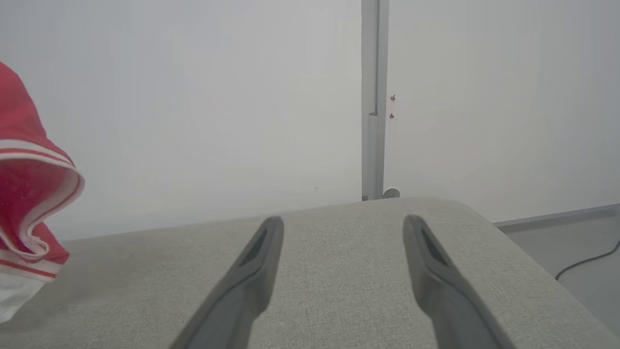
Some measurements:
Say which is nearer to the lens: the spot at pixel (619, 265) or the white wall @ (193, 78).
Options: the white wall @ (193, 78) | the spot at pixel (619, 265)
the white wall @ (193, 78)
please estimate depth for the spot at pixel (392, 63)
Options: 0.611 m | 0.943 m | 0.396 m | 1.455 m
0.611 m
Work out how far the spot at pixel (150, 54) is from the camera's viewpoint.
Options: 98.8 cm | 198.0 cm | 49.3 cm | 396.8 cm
49.3 cm
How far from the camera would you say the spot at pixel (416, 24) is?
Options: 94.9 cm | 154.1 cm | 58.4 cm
58.4 cm
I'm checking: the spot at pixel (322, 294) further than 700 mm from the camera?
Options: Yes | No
No
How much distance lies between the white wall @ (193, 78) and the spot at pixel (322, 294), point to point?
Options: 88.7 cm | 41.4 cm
41.4 cm
